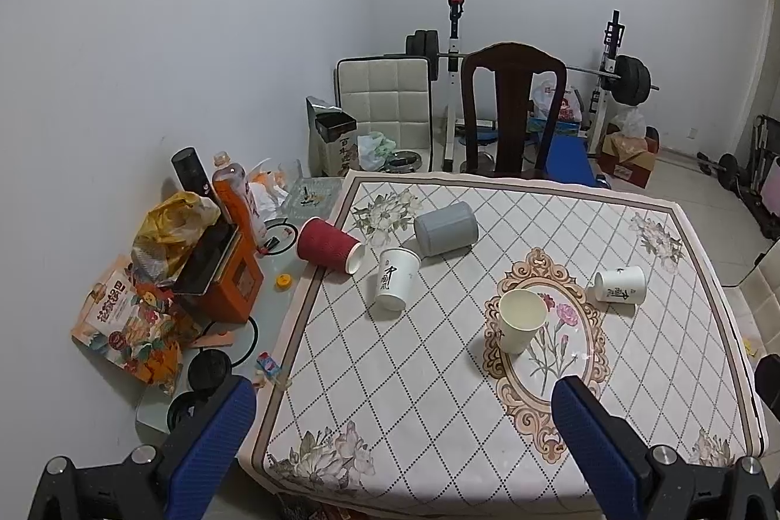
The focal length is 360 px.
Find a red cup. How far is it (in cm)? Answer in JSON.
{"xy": [331, 245], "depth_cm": 64.0}
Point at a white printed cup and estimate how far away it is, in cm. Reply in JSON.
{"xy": [621, 285], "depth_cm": 55.6}
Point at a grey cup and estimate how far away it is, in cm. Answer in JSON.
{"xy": [446, 230], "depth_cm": 64.7}
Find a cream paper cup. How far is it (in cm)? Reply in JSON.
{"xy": [521, 321], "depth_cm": 49.3}
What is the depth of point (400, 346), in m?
0.570
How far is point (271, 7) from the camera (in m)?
0.807
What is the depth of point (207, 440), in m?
0.079
